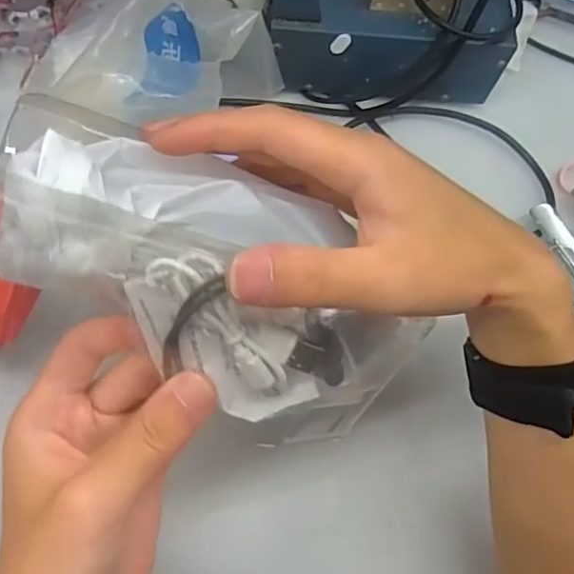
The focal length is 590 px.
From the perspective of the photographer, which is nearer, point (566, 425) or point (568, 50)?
point (566, 425)

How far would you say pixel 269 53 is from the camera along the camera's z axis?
42.3 centimetres

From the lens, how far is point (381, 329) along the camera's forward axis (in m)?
0.24

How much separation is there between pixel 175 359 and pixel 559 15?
0.48 meters

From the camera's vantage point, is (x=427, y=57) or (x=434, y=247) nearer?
(x=434, y=247)

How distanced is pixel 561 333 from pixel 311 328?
0.326 ft

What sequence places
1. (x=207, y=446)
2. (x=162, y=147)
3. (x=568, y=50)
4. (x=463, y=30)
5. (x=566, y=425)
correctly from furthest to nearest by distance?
(x=568, y=50)
(x=463, y=30)
(x=207, y=446)
(x=566, y=425)
(x=162, y=147)

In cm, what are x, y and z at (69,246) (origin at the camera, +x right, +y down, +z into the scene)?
(-7.5, -1.4, 19.8)

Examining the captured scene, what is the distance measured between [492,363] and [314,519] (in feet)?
0.54

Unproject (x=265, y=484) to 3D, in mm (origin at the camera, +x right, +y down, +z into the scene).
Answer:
(-14, 120, 366)

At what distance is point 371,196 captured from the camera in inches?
8.26

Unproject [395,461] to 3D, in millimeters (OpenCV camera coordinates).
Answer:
(65, 105, 367)

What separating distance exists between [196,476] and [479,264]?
221mm

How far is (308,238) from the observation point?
0.23 m

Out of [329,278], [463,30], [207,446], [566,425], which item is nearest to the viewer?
[329,278]

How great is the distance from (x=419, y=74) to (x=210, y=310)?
0.31m

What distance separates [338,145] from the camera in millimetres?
207

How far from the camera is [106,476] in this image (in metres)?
0.20

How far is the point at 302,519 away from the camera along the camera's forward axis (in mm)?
365

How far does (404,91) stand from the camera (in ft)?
1.48

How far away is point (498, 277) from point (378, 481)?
18.8 centimetres

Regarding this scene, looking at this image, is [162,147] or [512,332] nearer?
[162,147]

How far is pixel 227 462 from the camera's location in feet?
1.19
